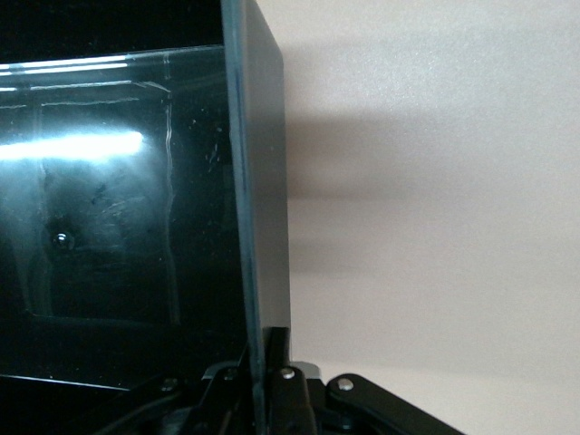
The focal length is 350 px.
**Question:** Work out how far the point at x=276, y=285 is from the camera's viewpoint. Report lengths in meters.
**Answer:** 0.149 m

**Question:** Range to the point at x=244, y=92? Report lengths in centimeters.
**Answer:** 9.1 cm

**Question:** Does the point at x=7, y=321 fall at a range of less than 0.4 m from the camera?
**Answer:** Yes

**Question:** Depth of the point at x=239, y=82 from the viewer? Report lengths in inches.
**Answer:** 3.6 in

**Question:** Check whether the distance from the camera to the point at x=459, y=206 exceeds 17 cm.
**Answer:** Yes

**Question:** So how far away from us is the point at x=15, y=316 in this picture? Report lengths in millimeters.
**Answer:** 252 mm

